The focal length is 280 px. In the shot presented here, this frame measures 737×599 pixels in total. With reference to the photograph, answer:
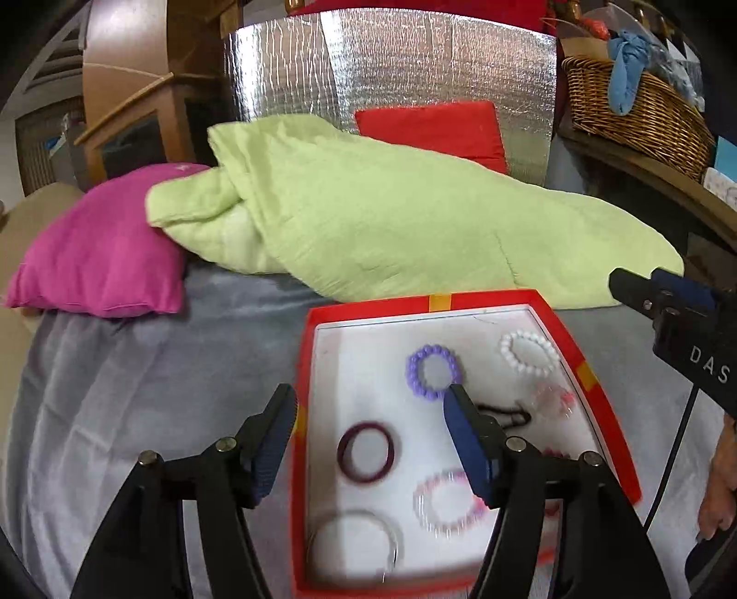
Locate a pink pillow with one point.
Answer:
(97,254)

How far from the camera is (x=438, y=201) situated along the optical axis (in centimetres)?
27.4

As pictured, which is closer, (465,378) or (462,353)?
(465,378)

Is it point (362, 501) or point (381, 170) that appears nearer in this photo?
point (362, 501)

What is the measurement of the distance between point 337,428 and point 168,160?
0.772 m

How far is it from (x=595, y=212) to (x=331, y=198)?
1.370 ft

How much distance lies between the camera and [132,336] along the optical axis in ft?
1.090

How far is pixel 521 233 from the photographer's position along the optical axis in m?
0.284

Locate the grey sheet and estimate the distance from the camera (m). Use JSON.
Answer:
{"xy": [138, 392], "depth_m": 0.255}

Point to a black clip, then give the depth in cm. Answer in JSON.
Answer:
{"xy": [507, 413], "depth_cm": 21.0}

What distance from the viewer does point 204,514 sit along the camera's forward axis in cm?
4.6

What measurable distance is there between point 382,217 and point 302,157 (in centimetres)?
12.7

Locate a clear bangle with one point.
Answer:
(355, 537)

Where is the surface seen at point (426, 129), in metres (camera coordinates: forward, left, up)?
(0.637, -0.158, 0.508)

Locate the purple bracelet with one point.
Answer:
(433, 372)

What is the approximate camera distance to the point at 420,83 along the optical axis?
594 millimetres

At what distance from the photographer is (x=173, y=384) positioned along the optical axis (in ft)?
0.872

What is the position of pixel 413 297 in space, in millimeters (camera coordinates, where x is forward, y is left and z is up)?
(296, -48, 19)

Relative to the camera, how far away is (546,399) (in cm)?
21.5

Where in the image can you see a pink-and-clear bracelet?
(449, 502)

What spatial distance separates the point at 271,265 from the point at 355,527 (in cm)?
28.2

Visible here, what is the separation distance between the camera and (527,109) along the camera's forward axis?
58.8cm

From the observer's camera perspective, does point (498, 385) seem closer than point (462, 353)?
Yes
